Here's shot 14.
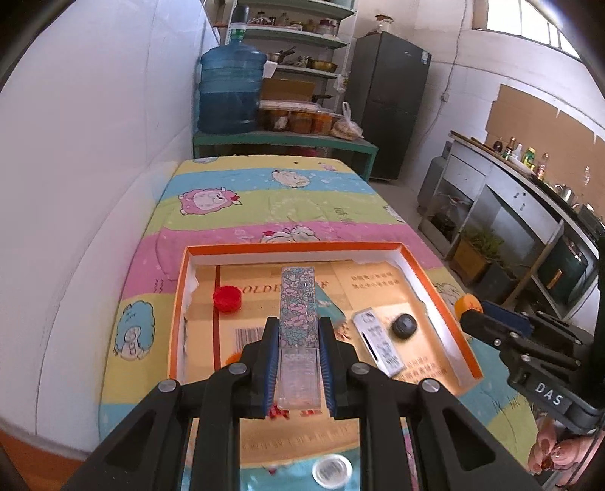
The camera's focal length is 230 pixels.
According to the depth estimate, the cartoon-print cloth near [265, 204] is 41.1 centimeters from the camera.
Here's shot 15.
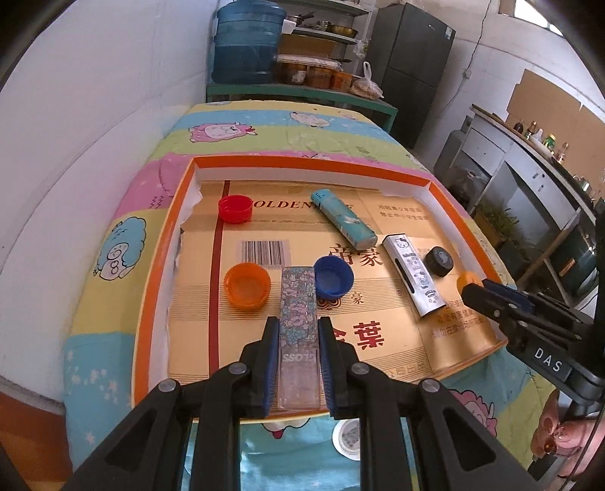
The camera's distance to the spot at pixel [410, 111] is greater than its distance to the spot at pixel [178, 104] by 121.5 centimeters.
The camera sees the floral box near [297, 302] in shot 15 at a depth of 12.2 centimeters.
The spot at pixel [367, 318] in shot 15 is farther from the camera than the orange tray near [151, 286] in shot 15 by 4.2 centimeters.
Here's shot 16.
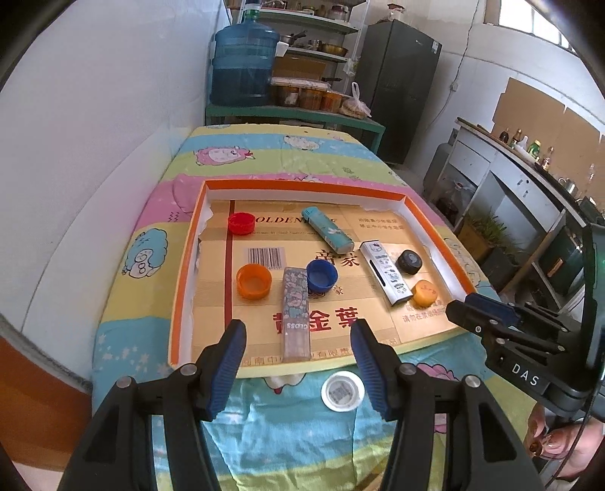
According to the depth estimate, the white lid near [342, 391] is 14.9 centimeters from the camera.
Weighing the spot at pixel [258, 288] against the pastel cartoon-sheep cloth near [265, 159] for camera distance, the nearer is the spot at pixel [258, 288].
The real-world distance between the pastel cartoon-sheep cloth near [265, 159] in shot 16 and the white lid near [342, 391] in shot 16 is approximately 40.4 centimeters.
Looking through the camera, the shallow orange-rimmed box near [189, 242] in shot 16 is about 19.4 centimeters away.
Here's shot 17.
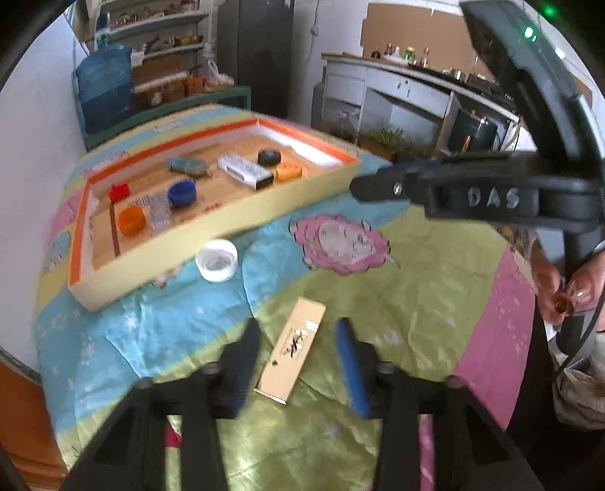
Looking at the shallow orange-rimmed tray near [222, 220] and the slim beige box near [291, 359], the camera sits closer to the slim beige box.
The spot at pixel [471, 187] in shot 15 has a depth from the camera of 113.8 centimeters.
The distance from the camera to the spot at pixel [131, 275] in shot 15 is 14.7 centimeters.
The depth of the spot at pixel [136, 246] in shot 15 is 16.5 centimeters.
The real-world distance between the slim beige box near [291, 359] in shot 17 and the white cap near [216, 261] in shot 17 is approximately 9.0 centimeters.
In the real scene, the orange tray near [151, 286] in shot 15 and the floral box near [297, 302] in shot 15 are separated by 8.6 centimeters, point to point.
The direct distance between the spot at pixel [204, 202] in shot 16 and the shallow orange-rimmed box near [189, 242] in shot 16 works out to 8.5 centimeters.
